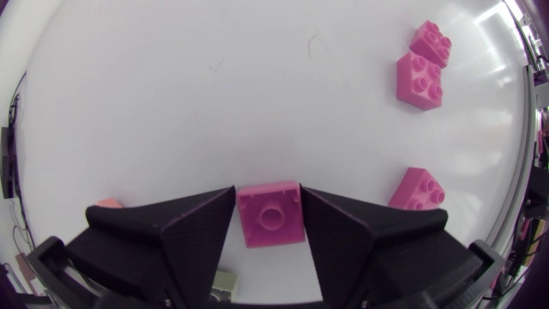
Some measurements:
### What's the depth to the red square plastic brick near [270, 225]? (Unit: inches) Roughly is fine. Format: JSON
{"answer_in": 4}

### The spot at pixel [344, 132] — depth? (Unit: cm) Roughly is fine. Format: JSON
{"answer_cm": 11}

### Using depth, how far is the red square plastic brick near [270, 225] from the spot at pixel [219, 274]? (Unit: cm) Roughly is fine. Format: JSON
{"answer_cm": 6}

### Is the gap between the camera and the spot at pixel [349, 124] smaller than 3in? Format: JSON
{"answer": false}

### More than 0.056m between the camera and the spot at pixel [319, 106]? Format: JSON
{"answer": true}

